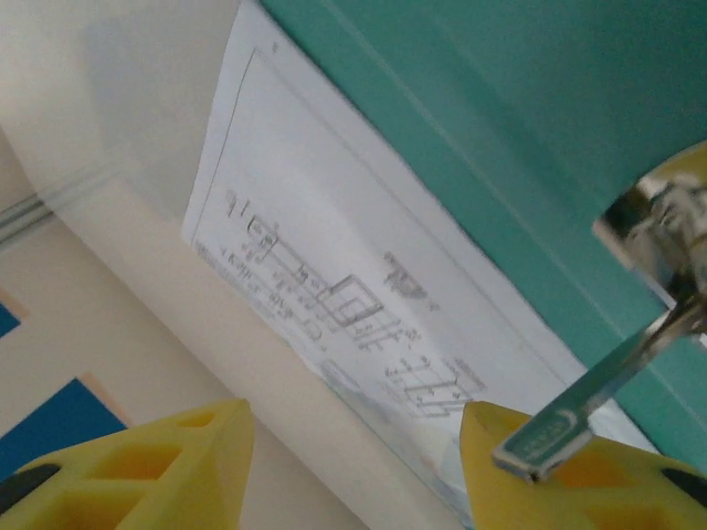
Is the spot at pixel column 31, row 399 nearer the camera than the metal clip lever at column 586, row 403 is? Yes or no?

no

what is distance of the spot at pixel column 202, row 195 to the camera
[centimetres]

24.0 centimetres

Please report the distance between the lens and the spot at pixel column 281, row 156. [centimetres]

16.7 centimetres

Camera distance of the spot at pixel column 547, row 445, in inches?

2.5 inches

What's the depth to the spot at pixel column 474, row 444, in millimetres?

85 millimetres

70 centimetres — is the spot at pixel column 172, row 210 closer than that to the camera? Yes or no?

yes

